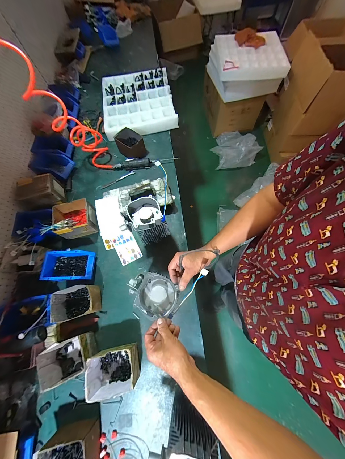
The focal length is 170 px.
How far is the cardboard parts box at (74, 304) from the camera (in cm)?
62.8
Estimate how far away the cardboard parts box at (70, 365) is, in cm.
56.4
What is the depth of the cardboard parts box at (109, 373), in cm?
54.8
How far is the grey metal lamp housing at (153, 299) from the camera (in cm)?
49.7
